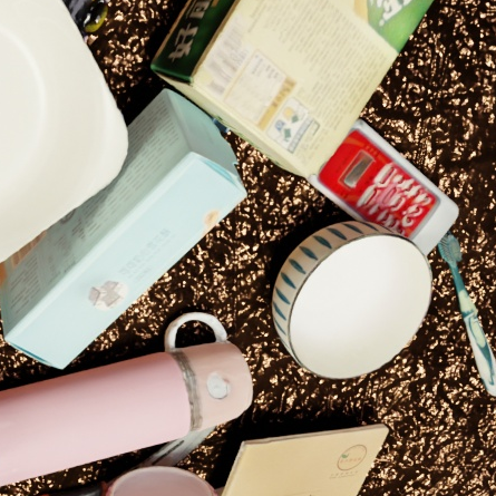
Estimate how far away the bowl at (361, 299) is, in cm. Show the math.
Opposite edges: (271, 299), (431, 299)
Physical span across the line of sight: about 11.7 cm
Span in the image = 431 - 271 = 160 px
Focal length: about 1020 px
Depth = focal length * physical span / span in the image = 1020 * 11.7 / 160 = 74.6 cm
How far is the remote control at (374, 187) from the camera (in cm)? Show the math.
Opposite edges: (335, 151), (440, 240)
Physical span across the line of sight: about 10.1 cm
Span in the image = sqrt((440 - 335)^2 + (240 - 151)^2) = 138 px
Depth = focal length * physical span / span in the image = 1020 * 10.1 / 138 = 74.7 cm
